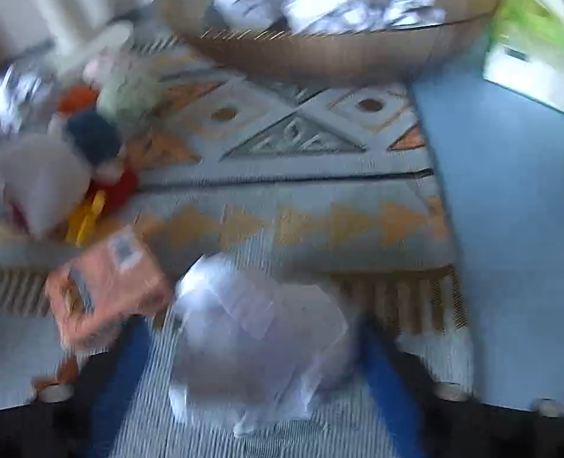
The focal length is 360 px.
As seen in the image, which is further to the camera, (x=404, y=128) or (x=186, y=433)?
(x=404, y=128)

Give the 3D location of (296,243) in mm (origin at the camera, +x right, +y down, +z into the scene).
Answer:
(7, 7, 179)

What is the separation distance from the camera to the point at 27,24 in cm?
36.5

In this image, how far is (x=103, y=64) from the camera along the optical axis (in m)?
0.260

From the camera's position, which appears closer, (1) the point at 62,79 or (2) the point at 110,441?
(2) the point at 110,441

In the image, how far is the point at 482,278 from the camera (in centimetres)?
15.6

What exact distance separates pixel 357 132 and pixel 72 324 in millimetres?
194

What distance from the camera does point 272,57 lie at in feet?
0.605

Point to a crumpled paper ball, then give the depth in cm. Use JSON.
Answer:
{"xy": [258, 333], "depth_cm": 10.8}

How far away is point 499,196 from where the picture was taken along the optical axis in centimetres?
18.1

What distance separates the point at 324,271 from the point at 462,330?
0.233 feet

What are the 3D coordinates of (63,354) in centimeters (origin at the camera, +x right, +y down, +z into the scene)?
(-11.3, 6.7, 15.6)

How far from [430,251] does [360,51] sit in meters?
0.107

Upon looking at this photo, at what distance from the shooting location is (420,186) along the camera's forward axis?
19.0cm

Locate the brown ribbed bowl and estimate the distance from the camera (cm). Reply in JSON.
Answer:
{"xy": [328, 46], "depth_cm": 16.7}

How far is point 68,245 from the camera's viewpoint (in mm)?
195

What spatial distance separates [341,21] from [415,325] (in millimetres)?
173

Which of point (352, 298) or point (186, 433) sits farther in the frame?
point (352, 298)

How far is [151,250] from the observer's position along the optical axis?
0.614 feet
